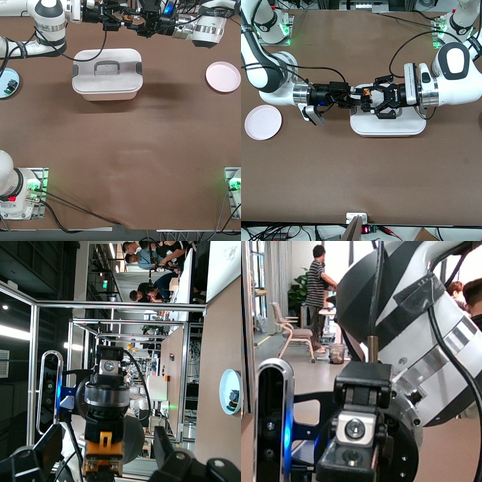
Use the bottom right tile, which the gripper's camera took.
With pixel (x=420, y=418) as zero, what's the depth of pixel (x=247, y=478) in cm?
60.3
Check whether the distance from the camera to pixel (x=401, y=427) exceeds 70 centimetres.
no
From the camera, how far is pixel (x=413, y=252) in cm?
39.9
What's the distance from my viewpoint to pixel (x=481, y=476) in cm?
33.8
camera to pixel (x=450, y=320) distance pls
(in cm)
38.0
What's the camera depth reading for pixel (x=370, y=331) in cm?
35.8
distance from pixel (x=247, y=478) to pixel (x=370, y=331) in cm?
77.1
